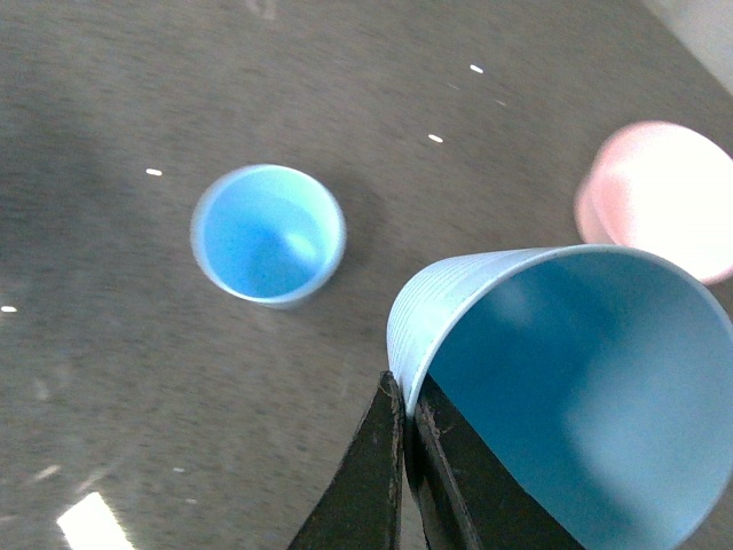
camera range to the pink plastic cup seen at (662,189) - 36.3 cm
